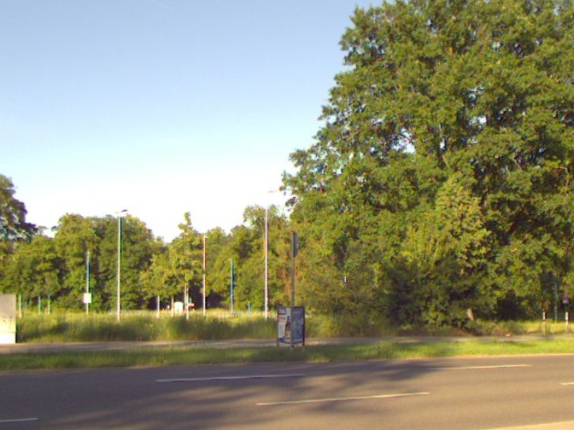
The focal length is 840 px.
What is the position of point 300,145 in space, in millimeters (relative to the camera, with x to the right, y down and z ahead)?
(811, -4100, 52534)

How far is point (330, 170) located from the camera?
50705 millimetres

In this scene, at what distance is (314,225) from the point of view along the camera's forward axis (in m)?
47.2

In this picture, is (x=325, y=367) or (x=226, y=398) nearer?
(x=226, y=398)

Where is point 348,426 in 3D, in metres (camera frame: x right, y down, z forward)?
(0.65, 2.15, 8.79)

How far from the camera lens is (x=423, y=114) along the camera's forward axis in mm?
45579

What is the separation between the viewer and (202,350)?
64.4 feet

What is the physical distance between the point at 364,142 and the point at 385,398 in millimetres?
45437

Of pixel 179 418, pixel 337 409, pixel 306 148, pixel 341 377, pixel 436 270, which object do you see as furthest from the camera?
pixel 306 148

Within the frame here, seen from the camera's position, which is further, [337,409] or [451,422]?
[337,409]

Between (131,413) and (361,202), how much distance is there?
38708mm

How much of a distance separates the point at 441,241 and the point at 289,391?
23161mm

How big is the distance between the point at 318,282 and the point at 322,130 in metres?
21.1

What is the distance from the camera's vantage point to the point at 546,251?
56748 mm

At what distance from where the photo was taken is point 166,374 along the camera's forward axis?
46.3ft

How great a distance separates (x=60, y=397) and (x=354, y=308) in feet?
72.1

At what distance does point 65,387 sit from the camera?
12.1 m

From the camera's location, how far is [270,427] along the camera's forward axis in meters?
8.62

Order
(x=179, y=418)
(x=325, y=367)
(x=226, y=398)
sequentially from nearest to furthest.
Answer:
(x=179, y=418)
(x=226, y=398)
(x=325, y=367)

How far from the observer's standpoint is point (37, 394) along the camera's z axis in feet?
36.4

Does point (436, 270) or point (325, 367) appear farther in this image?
point (436, 270)

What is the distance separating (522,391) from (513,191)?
37.6m

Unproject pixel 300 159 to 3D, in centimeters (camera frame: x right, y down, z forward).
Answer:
(80, -330, 5265)
